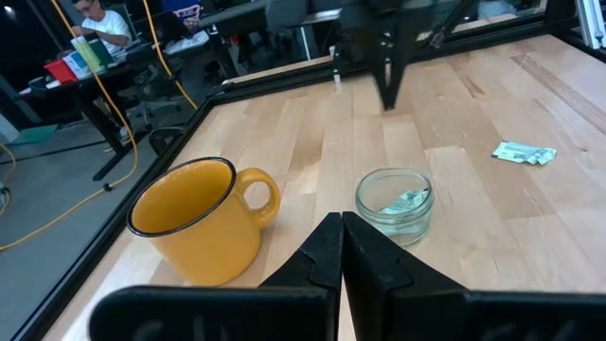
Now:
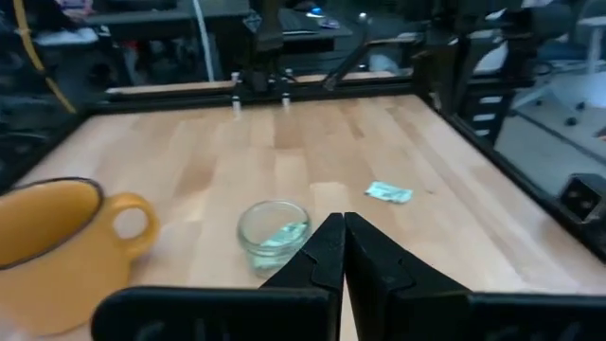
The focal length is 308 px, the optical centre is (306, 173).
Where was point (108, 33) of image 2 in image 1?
[216, 31]
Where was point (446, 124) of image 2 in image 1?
[602, 63]
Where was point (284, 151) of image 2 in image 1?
[391, 118]
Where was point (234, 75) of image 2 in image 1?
[331, 49]
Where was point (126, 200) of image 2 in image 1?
[251, 174]
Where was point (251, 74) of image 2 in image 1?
[349, 45]
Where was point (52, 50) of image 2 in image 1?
[176, 57]
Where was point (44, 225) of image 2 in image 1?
[193, 199]
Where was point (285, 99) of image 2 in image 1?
[387, 65]
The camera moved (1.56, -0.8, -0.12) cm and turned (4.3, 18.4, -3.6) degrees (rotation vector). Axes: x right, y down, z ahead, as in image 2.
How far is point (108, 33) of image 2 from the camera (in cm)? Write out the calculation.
In image 1: (216, 31)
Lens distortion: small
Corrected for the turn = (216, 31) rotated by (-4.3, -18.4, 3.6) degrees = (109, 29)
Parallax in y = 29 - 33 = -4 px, too small to triangulate
Depth by eye: about 93.3 cm
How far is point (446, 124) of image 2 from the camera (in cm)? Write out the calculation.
In image 1: (602, 63)
Lens distortion: small
Corrected for the turn = (602, 63) rotated by (-4.3, -18.4, 3.6) degrees = (453, 120)
Parallax in x = 453 - 446 = 7 px, too small to triangulate
Depth by eye: about 60.1 cm
